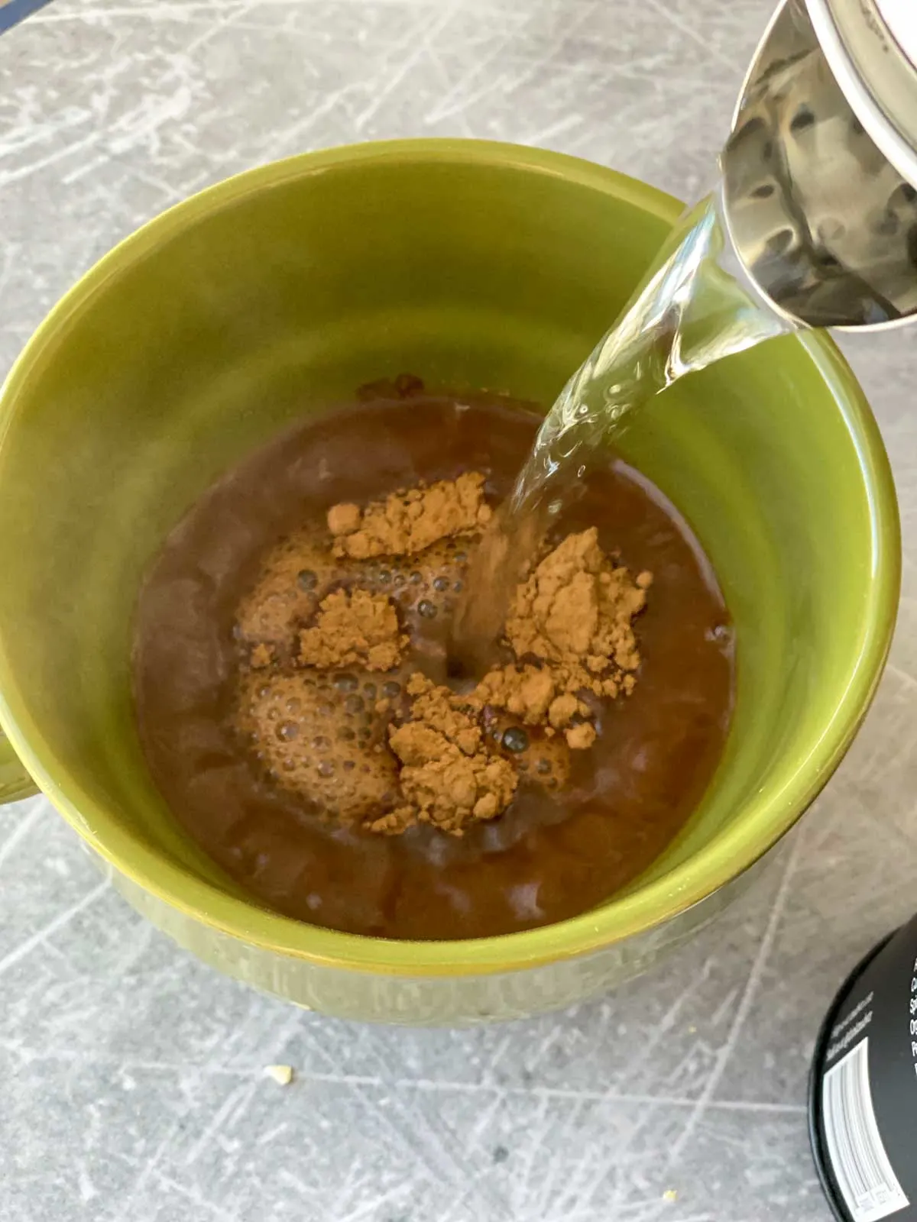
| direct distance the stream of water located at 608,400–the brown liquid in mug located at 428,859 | 0.067 metres. |
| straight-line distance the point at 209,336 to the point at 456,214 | 0.038 metres. |
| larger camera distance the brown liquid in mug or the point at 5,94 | The point at 5,94. |
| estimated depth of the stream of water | 0.233 metres. |
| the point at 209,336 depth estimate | 0.241 metres. |
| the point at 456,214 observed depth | 0.236 metres. |
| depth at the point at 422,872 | 0.235 metres. |
